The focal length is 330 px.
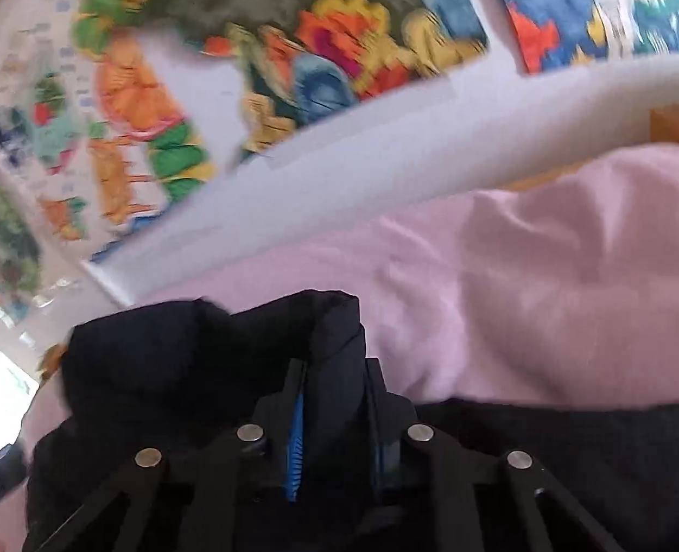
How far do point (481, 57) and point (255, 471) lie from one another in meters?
0.279

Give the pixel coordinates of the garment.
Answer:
(571, 460)

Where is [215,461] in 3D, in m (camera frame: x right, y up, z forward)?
(-0.027, -0.041, 0.063)

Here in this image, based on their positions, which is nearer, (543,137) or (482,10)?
(482,10)

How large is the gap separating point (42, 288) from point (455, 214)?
61.4 cm

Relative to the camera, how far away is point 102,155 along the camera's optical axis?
25.6cm

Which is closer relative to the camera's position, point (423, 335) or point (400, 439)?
point (400, 439)

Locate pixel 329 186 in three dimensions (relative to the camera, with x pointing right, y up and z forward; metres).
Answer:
(-0.008, 0.076, 0.281)

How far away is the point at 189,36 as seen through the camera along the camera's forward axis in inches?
7.71

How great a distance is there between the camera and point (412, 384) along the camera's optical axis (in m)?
0.156

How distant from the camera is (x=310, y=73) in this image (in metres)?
0.221

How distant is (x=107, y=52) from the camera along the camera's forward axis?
0.194m

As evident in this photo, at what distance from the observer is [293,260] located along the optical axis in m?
0.242

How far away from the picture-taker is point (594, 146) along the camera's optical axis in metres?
0.222

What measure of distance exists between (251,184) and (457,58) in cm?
20.3

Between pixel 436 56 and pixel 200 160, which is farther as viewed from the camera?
pixel 200 160

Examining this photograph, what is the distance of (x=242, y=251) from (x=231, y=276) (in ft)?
0.226

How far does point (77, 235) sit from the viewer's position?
32.0cm
